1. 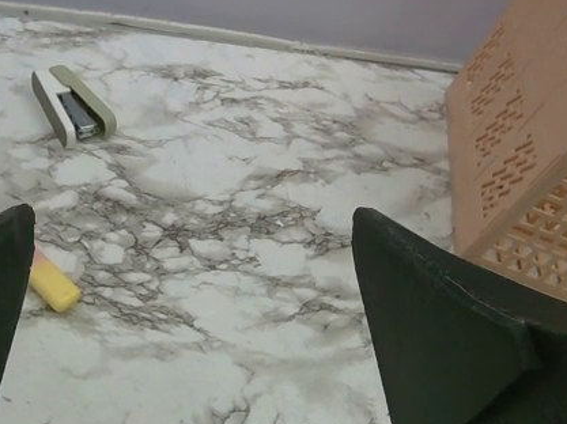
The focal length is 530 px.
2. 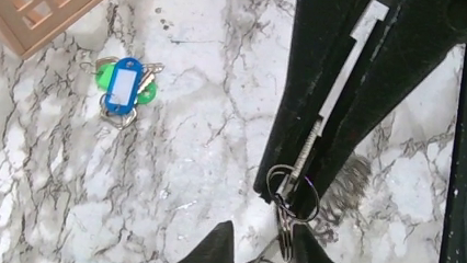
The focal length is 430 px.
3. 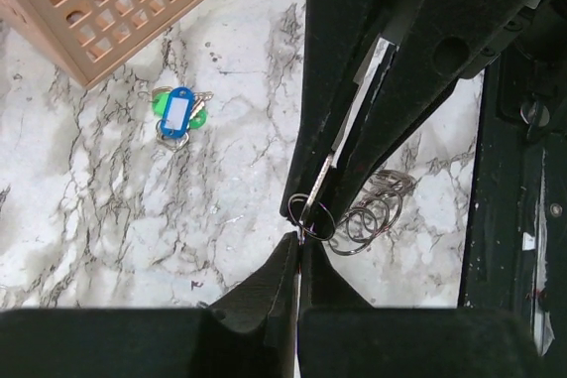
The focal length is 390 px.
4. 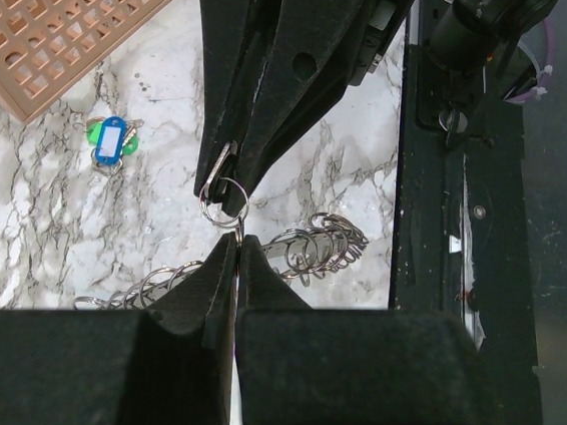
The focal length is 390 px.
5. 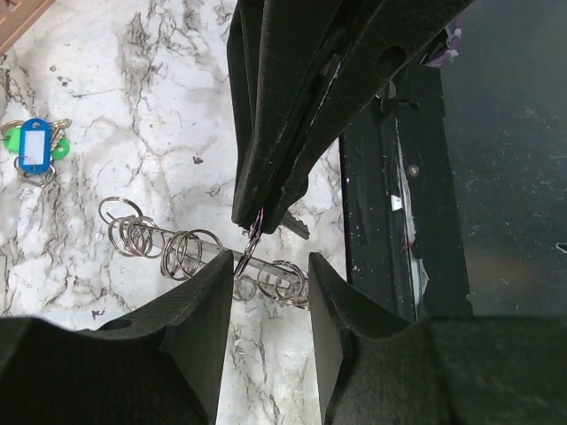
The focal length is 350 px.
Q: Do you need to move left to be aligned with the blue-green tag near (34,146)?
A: Yes
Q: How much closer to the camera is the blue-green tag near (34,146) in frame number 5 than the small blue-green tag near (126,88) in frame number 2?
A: 50 mm
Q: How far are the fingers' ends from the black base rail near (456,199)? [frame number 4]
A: 298 mm
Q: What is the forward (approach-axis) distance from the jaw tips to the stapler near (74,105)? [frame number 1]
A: 307 mm
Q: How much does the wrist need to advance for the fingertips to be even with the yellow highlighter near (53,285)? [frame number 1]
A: 104 mm
